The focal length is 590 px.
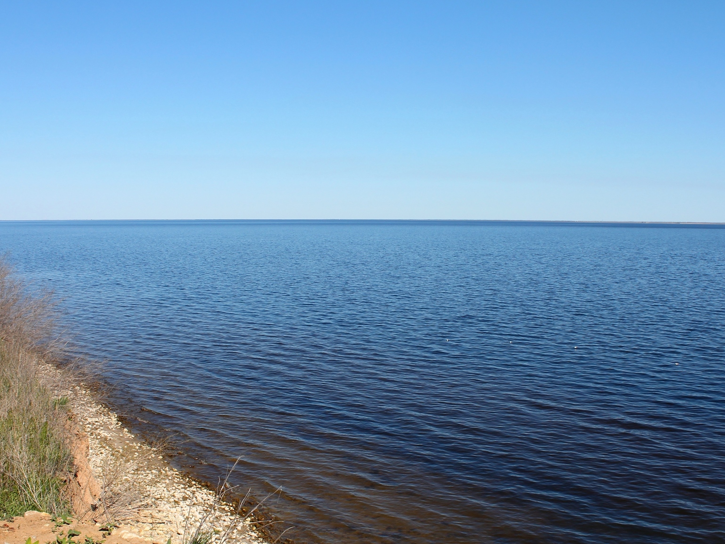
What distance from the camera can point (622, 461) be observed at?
18.2 meters

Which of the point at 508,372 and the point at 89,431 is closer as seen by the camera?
the point at 89,431

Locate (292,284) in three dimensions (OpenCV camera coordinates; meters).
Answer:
(-7.12, 1.31, 61.19)

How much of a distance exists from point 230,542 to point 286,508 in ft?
7.37

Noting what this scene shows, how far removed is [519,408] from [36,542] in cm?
1728

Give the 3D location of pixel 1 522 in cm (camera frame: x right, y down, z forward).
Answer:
(-714, 496, 1205)

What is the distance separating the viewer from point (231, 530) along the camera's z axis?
1410 cm

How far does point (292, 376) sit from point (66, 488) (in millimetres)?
14002

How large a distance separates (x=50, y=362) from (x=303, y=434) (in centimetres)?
1405

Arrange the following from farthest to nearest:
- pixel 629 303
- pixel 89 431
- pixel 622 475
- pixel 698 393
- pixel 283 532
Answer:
pixel 629 303, pixel 698 393, pixel 89 431, pixel 622 475, pixel 283 532

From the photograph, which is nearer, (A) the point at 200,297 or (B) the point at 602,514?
(B) the point at 602,514

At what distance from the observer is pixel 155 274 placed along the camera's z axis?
7281cm

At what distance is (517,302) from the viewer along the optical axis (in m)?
47.8

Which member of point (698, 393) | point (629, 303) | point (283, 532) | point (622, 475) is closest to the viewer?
point (283, 532)

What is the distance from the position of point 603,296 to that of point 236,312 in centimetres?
3157

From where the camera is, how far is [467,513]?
611 inches

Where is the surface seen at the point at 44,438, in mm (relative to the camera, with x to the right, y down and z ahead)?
(-8075, 4254, 15439)

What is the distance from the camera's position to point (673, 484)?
16.7 m

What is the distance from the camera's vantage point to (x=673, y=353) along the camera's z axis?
3090cm

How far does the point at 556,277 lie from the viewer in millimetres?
67309

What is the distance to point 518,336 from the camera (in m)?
35.3

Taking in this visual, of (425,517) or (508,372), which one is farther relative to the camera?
(508,372)

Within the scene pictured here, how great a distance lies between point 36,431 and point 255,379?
487 inches
